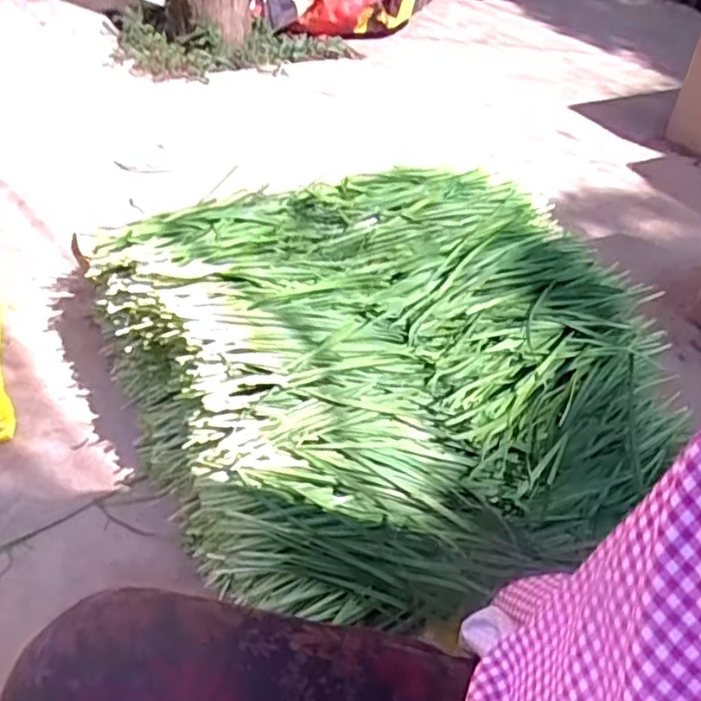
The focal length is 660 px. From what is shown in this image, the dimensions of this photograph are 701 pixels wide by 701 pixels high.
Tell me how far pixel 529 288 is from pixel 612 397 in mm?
185

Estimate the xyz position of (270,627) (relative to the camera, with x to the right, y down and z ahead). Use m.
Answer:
(-0.044, 0.153, 0.360)

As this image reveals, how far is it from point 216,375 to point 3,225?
798 millimetres

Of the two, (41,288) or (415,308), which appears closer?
(415,308)

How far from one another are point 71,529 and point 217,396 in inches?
12.05

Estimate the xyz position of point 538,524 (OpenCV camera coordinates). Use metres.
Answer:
(0.221, 0.205, 0.754)

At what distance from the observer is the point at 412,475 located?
692 mm

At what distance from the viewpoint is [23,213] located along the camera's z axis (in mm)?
1278

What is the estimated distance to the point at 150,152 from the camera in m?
1.524

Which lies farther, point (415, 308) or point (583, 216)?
point (583, 216)

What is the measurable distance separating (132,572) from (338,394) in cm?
32.7

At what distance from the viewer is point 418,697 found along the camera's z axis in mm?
355

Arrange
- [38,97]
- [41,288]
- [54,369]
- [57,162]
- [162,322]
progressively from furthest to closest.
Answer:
1. [38,97]
2. [57,162]
3. [41,288]
4. [54,369]
5. [162,322]

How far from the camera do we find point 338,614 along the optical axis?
2.189 ft

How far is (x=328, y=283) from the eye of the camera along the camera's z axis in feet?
2.705

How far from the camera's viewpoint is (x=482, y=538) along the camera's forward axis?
0.713 m

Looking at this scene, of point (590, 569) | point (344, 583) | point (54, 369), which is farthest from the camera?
point (54, 369)

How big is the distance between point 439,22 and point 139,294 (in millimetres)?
1810

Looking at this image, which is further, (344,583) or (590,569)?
(344,583)

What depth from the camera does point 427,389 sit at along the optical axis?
0.738 meters

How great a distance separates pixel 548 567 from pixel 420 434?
0.222m

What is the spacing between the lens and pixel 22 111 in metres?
1.623

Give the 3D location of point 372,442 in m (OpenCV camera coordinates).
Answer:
(0.024, 0.098, 0.694)
